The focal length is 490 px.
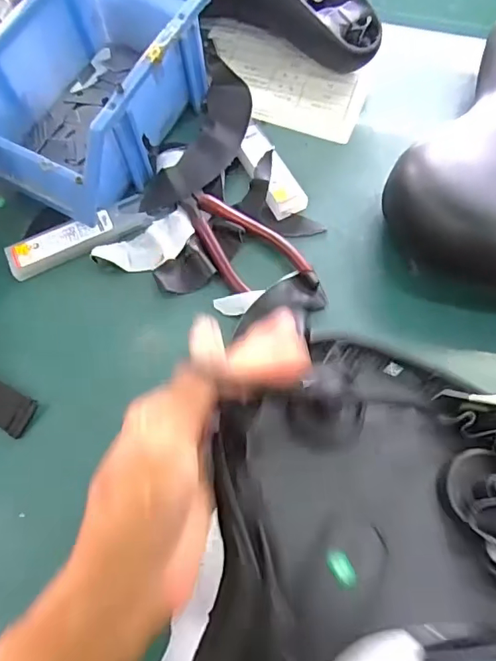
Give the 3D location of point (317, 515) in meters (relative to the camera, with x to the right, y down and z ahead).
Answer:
(0.036, 0.097, 0.254)

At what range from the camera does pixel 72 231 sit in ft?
1.19

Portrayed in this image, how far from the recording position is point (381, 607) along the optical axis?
0.24 metres

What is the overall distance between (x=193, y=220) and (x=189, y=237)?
15mm

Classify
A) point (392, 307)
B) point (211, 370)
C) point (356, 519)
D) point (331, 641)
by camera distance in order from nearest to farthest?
point (211, 370) → point (331, 641) → point (356, 519) → point (392, 307)

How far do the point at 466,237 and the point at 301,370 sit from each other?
160mm

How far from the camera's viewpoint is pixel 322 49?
0.40m

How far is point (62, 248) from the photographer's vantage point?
36.0 centimetres

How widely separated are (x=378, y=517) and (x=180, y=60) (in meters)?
0.34

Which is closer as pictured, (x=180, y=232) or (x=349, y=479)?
(x=349, y=479)

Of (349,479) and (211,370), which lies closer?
(211,370)

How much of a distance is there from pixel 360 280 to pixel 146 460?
0.22 meters

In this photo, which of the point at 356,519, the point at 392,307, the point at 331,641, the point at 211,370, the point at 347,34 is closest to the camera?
the point at 211,370

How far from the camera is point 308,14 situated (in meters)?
0.39

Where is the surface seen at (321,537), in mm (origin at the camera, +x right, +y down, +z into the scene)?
(38, 107, 251)

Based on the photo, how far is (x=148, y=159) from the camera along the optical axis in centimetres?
38.3

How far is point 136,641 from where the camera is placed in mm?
195

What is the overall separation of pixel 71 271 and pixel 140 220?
0.06 metres

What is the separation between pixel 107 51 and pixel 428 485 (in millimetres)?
430

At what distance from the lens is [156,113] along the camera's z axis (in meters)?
0.38

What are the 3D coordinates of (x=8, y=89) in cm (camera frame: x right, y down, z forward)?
(-17.7, -17.9, 37.1)

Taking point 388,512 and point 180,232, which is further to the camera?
point 180,232

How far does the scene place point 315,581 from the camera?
24.2cm
